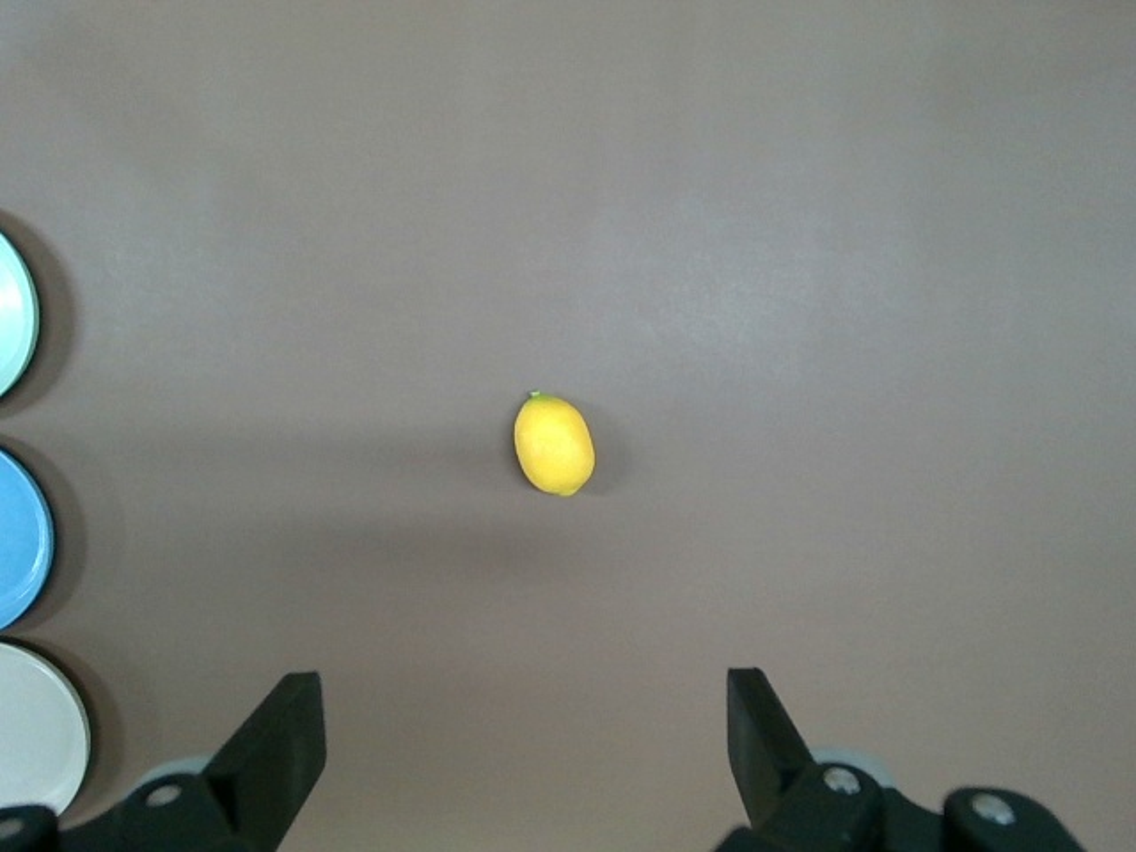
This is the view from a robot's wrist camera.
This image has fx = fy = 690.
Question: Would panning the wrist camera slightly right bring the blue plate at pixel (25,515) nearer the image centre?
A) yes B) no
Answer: B)

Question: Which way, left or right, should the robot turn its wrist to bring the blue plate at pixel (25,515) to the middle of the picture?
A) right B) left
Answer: B)

